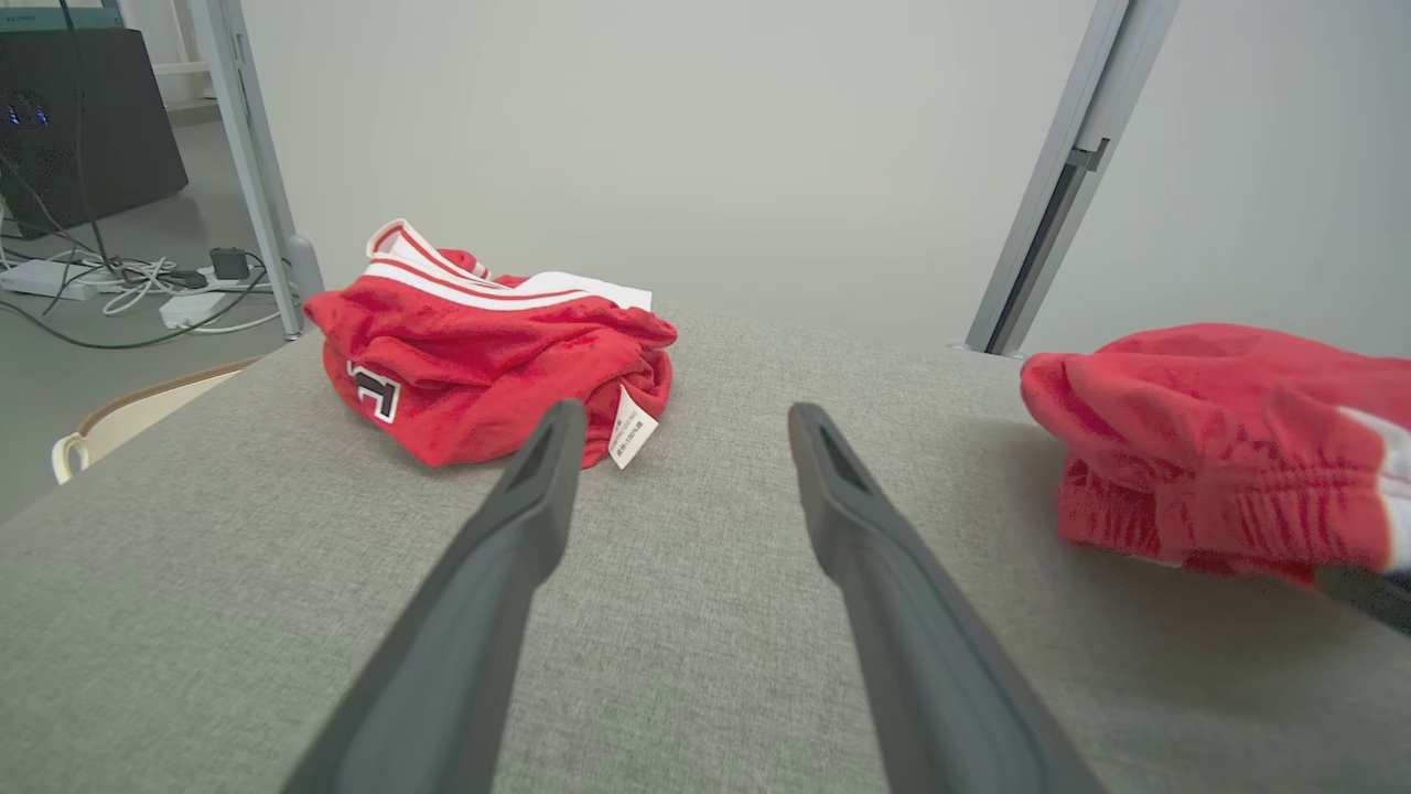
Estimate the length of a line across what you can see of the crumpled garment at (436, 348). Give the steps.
Physical size ≈ 16.6 cm
Edges: (305, 310), (660, 414)
Size in the image = sqrt((660 - 305)^2 + (414 - 310)^2) = 370 px
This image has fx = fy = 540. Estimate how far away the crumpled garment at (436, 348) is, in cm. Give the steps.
Depth = focal length * physical size / size in the image = 540 * 16.6 / 370 = 24.2 cm
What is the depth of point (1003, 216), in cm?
61.2
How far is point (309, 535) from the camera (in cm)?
20.9
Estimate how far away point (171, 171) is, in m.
1.550
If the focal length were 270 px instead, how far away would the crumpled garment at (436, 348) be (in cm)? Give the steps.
Depth = focal length * physical size / size in the image = 270 * 16.6 / 370 = 12.1 cm
